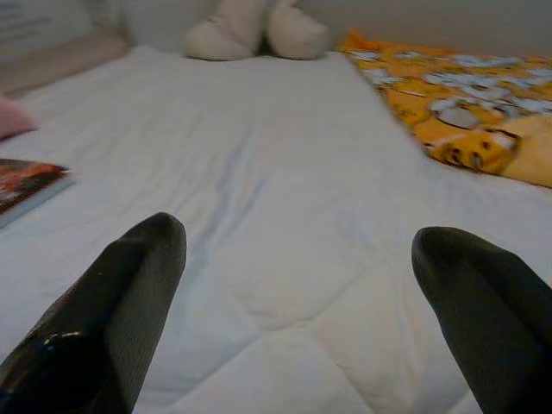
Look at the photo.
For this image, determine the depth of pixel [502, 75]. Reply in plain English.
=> Estimated at 93.1 cm.
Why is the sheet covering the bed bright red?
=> It isn't red; the sheet is white.
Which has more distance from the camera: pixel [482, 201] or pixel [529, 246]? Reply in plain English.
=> Pixel [482, 201].
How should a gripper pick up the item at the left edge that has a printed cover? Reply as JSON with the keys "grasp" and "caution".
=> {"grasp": "pinch it across its thickness at an edge", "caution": "keep it closed and avoid bending the cover or pages"}
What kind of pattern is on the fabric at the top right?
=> It has a busy print of cartoon-like shapes and faces in orange, yellow and white.
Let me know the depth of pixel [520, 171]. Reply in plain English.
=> Roughly 45.2 cm.
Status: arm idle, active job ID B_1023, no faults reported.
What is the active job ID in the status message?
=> B_1023
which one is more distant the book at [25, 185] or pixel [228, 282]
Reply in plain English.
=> The book at [25, 185] is further away.
